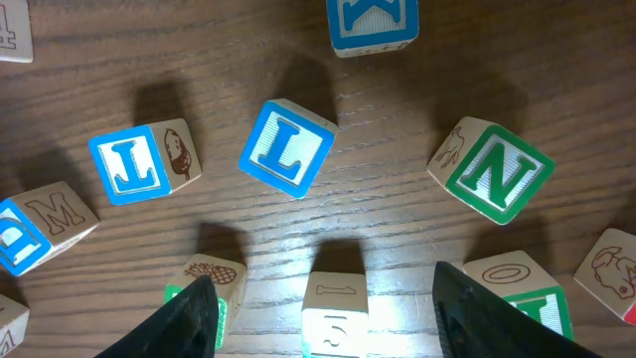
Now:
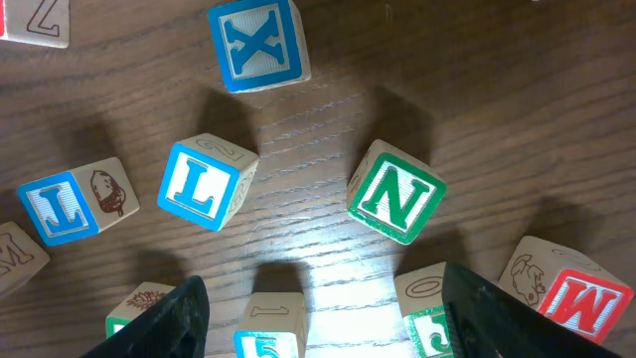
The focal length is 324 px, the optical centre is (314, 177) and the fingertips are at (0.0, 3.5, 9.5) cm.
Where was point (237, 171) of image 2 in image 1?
[331, 135]
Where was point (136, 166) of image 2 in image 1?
[203, 130]
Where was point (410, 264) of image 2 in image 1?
[482, 250]
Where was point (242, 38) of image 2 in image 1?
out of view
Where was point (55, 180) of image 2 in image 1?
[130, 134]
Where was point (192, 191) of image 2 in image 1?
[279, 154]
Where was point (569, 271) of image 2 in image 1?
out of view
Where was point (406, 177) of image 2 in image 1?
[513, 153]
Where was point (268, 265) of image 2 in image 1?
[332, 243]
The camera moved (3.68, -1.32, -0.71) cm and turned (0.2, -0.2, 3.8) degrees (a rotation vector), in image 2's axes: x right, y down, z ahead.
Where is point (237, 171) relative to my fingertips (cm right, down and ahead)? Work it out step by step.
In image 1: (331, 135)
Lens distortion: small
Without the rotation = (331, 135) rotated by (-0.2, 0.2, -3.8) degrees = (329, 135)
Shift in x = 329 - 237 = 92 px
Pixels from centre = 329 - 314 = 15 px
Depth = (focal length * move right - pixels from centre * move ahead) / shift = (324 * 3.68 - 15 * (-0.71)) / 92 = (1192.32 - (-10.65)) / 92 = 1202.97 / 92 = 13.1 cm
Right of the camera = (x - centre x) * depth / focal length = (237 - 314) * 13.1 / 324 = -3.1 cm
Down from the camera = (y - centre y) * depth / focal length = (171 - 177) * 13.1 / 324 = -0.2 cm
From the fingertips = (right, down, depth) - fingertips = (-3.1, -0.2, 13.1) - (0.0, 3.5, 9.5) = (-3.1, -3.7, 3.6) cm
Would the fingertips close on that exact spot? no
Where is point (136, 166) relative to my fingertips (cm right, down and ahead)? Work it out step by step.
In image 1: (203, 130)
Lens distortion: small
Without the rotation = (203, 130) rotated by (-0.2, 0.2, -3.8) degrees = (201, 139)
Shift in x = 201 - 136 = 65 px
Pixels from centre = 201 - 314 = -113 px
Depth = (focal length * move right - pixels from centre * move ahead) / shift = (324 * 3.68 - (-113) * (-0.71)) / 65 = (1192.32 - 80.23) / 65 = 1112.09 / 65 = 17.1 cm
Right of the camera = (x - centre x) * depth / focal length = (136 - 314) * 17.1 / 324 = -9.4 cm
Down from the camera = (y - centre y) * depth / focal length = (166 - 177) * 17.1 / 324 = -0.6 cm
From the fingertips = (right, down, depth) - fingertips = (-9.4, -0.6, 17.1) - (0.0, 3.5, 9.5) = (-9.4, -4.1, 7.6) cm
Would the fingertips close on that exact spot? no
